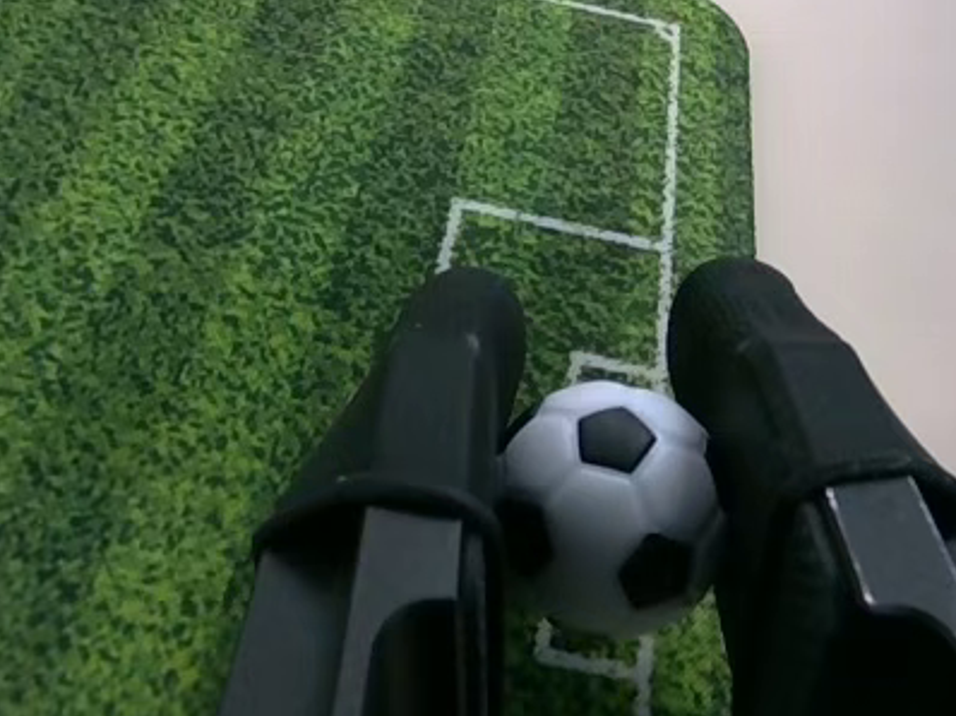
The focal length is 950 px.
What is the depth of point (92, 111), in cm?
13.4
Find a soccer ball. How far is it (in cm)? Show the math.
Position in the image: (606, 508)
Endpoints: (584, 386), (634, 636)
Apparent size = sqrt((634 - 584)^2 + (636 - 386)^2) = 255 px
Real size: about 2.2 cm
Depth = focal length * real size / apparent size = 950 * 2.2 / 255 = 8.2 cm
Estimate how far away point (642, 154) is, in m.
0.145
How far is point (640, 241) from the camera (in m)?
0.135
